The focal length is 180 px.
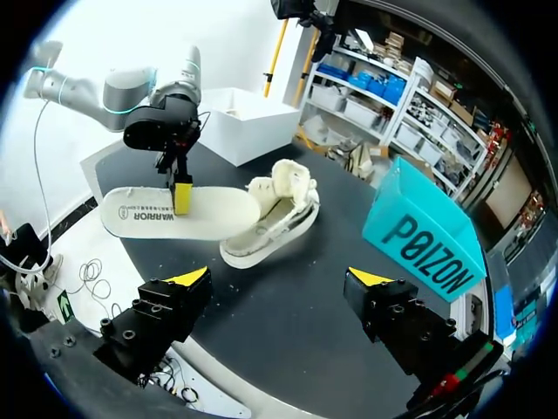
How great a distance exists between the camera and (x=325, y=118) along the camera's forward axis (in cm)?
228.2

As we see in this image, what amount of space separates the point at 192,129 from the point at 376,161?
84.22 inches

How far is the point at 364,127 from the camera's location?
1.902 m

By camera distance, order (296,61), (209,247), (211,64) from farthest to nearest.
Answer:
(296,61)
(211,64)
(209,247)

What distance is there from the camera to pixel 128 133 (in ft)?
0.556

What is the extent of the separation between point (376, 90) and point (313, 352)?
2314 mm

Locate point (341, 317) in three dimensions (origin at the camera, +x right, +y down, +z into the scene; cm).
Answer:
(11.3, 20.1, 27.6)

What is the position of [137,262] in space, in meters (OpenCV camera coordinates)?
(-0.258, 0.102, 0.251)

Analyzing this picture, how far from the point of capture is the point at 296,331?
0.247 m

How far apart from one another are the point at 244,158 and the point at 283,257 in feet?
1.029

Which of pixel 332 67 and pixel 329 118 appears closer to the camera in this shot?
pixel 332 67

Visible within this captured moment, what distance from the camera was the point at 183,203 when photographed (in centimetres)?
20.5

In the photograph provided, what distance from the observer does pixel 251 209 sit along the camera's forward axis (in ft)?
0.960

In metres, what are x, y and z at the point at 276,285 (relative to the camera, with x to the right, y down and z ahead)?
(-0.003, 0.137, 0.301)

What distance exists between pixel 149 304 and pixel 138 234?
0.505 ft

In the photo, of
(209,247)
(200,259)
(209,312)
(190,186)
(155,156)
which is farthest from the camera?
(155,156)

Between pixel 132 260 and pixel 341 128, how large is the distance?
8.349ft

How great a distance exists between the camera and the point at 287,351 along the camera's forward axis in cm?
22.0

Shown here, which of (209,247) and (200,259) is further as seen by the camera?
(209,247)

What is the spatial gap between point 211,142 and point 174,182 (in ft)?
1.242

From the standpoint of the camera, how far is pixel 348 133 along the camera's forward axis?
7.226ft

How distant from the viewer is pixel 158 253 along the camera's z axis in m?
0.278

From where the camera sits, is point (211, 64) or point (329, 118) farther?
point (329, 118)
